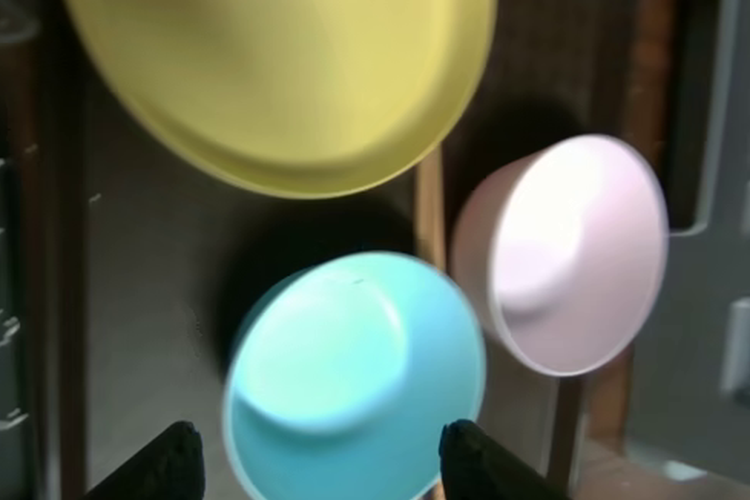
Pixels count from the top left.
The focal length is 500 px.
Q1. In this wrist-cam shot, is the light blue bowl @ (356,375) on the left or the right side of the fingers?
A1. Right, as far as I can tell.

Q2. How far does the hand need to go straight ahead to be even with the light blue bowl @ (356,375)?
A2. 13.6 centimeters ahead.

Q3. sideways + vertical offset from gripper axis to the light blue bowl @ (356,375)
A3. Move 2.0 centimeters to the right and 8.9 centimeters down.

